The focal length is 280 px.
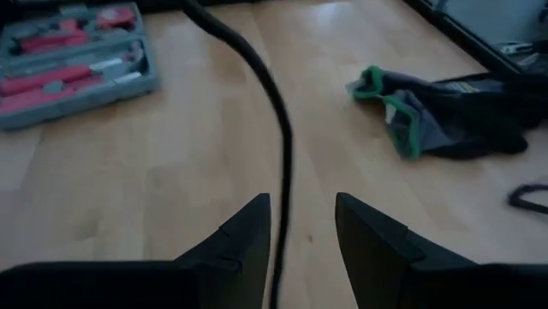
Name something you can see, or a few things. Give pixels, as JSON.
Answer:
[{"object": "cord", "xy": [273, 102]}]

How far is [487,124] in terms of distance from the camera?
29.0 cm

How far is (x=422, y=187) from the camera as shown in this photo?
0.281m

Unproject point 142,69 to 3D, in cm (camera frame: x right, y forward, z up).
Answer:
(-18.9, 38.9, 12.2)

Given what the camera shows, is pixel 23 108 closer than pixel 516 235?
No

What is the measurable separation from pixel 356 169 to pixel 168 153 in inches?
8.18

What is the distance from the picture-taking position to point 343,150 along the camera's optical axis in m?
0.312

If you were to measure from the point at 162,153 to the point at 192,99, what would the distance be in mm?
92

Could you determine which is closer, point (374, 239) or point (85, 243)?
point (374, 239)

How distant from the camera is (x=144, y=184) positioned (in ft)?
0.938

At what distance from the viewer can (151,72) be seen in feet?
1.201

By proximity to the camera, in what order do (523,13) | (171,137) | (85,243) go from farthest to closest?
(523,13), (171,137), (85,243)

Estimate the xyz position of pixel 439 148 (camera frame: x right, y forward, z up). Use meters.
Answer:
(0.173, 0.294, 0.007)

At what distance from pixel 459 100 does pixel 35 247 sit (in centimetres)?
43.4

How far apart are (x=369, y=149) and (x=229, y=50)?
273 mm

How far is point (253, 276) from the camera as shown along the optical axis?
2.79 inches

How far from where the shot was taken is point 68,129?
0.336 m

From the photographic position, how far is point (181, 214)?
10.42 inches
